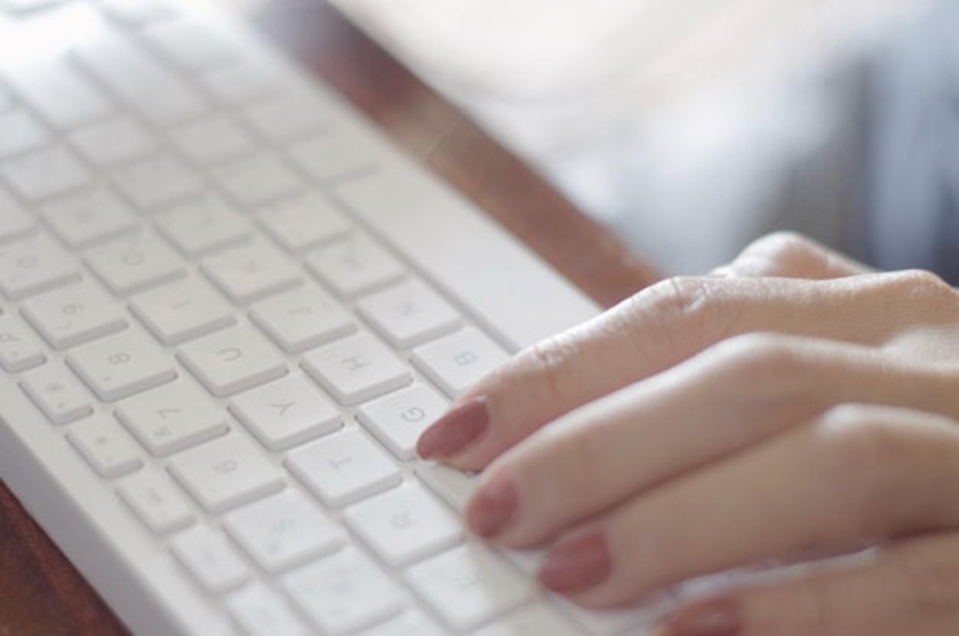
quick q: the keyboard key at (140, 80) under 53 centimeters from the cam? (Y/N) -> Y
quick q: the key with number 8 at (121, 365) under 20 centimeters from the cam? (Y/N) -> N
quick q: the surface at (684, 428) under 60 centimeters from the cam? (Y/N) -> Y
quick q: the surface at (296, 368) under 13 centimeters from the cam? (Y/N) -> N
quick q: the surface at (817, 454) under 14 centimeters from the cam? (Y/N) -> N
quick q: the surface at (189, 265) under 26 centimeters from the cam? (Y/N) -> N
